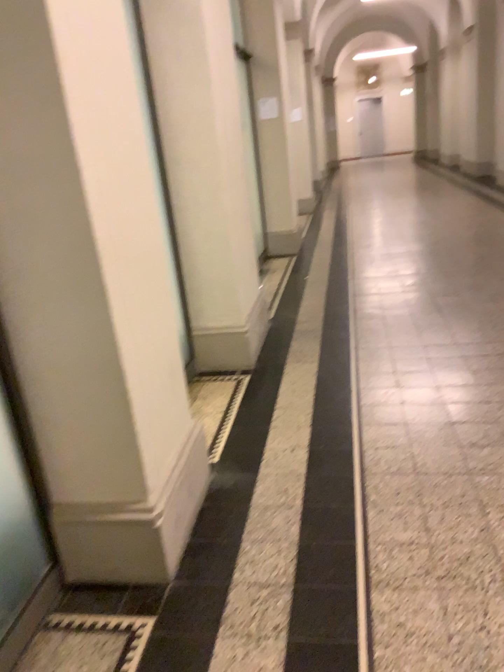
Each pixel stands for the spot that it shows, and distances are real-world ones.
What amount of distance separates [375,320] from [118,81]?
279cm

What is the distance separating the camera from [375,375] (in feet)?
10.6

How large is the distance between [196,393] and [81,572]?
147 centimetres

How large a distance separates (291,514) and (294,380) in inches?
49.1

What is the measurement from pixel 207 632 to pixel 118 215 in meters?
1.29

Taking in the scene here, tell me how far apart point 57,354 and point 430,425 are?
1.77m

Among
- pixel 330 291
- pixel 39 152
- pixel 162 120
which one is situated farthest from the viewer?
pixel 330 291

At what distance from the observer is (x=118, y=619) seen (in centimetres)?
173

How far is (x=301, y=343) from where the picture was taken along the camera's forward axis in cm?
387

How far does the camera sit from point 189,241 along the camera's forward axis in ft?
10.7

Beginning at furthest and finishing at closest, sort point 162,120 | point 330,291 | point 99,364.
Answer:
point 330,291, point 162,120, point 99,364

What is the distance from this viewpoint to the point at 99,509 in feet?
5.86

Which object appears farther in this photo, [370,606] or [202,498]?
[202,498]

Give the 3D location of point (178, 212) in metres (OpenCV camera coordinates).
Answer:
(-0.42, -0.67, 3.22)

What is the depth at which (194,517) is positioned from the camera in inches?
85.5

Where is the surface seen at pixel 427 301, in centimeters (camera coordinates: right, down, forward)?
(140, -21, 443)

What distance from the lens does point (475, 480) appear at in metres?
2.19

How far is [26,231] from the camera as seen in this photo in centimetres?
152

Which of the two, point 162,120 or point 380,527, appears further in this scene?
point 162,120

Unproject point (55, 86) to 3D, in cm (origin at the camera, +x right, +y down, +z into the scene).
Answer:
(-49, -61, 141)

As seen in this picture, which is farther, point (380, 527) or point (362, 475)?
point (362, 475)

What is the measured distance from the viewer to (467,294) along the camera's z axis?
179 inches

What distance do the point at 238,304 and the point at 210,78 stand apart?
1353mm
